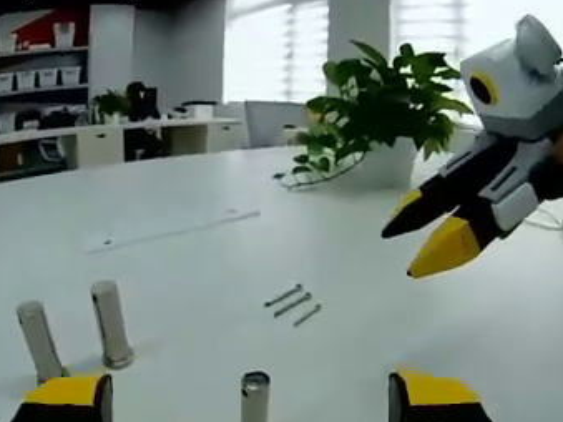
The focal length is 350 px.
hey which is further back, the spot at pixel (x=163, y=160) or the spot at pixel (x=153, y=243)
Answer:
the spot at pixel (x=163, y=160)
Roughly how far is the spot at pixel (x=143, y=372) from the spot at pixel (x=153, y=243) in the actual scene, in millimeters? Roughly is fine.
Answer:
248mm
The spot at pixel (x=143, y=372) — depth, in millimeters? Roughly is fine.
Answer:
223mm
If I drew a straight line from the spot at pixel (x=266, y=110) to the spot at pixel (x=460, y=396), how long would it be, in millimeters? Roughly is fine.
Answer:
1793mm
